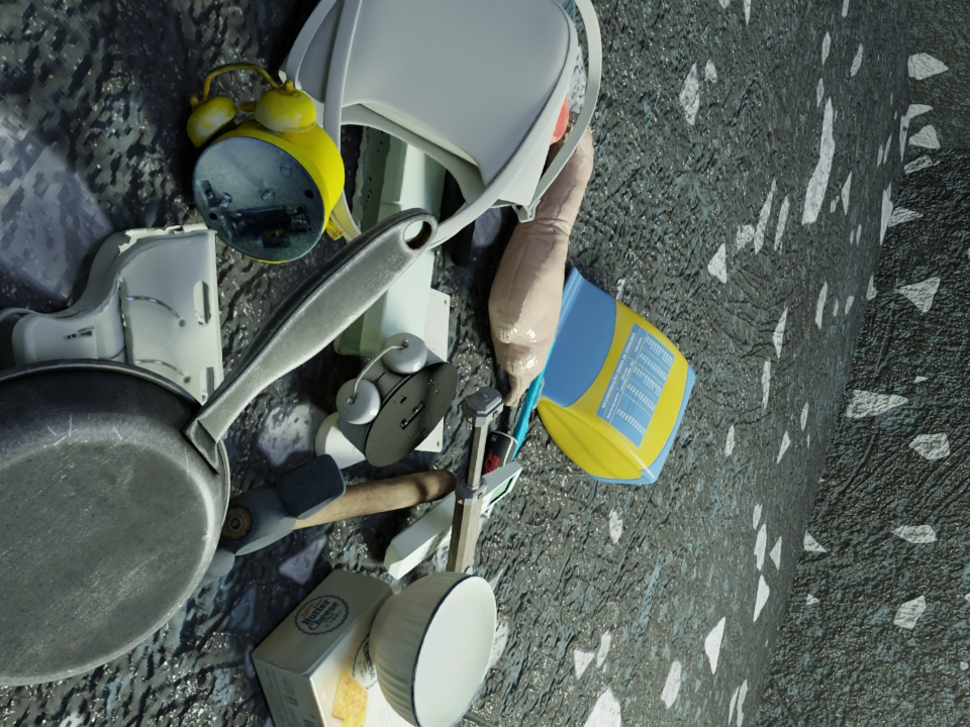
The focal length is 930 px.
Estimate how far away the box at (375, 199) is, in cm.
70.3
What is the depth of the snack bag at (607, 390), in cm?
102.5
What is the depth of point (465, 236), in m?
0.725
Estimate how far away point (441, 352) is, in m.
0.769
